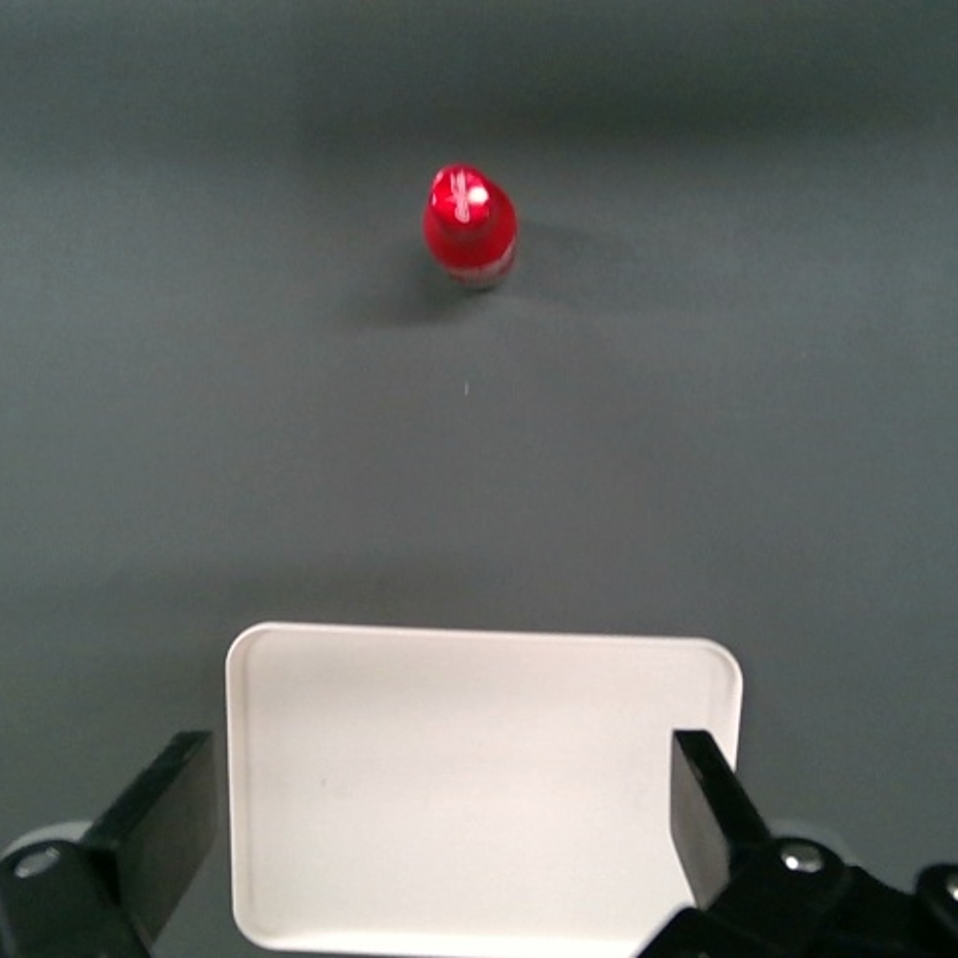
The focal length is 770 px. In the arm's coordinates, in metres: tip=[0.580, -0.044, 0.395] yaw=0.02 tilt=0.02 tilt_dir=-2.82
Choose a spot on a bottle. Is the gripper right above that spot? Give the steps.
Bottle: at (468, 220)
Going straight down, the gripper lands at: (483, 481)
Offset right in the image ≈ 0.001 m
Offset up in the image ≈ 0.146 m
Image right, in the arm's axes = (cos(yaw), sin(yaw)) = (cos(0.02), sin(0.02)) = (1.000, 0.020)
Image up, in the arm's axes = (-sin(yaw), cos(yaw)) = (-0.020, 1.000)
Move = offset right × image right + offset up × image up = 0.001 × (1.000, 0.020) + 0.146 × (-0.020, 1.000) = (-0.002, 0.146) m
Goal = tip + move = (0.580, -0.044) + (-0.002, 0.146) = (0.578, 0.102) m
Distance to move = √((-0.002)² + 0.146²) = 0.146 m
Lined up (within 0.02 m)? 0.146 ≥ 0.02, so no
